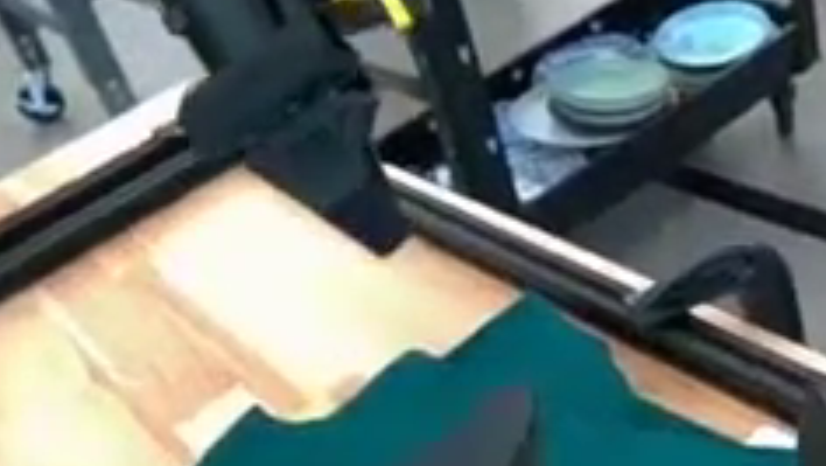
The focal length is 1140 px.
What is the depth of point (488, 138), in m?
1.736
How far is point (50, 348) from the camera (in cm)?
68.8
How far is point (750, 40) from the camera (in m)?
2.077
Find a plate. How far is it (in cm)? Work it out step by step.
Position in the image: (715, 33)
Edges: (652, 35), (771, 35)
Apparent size = 771 − 652 = 119 px
Physical size ≈ 22.1 cm
Distance = focal length × physical size / apparent size = 1140 × 22.1 / 119 = 211.7 cm
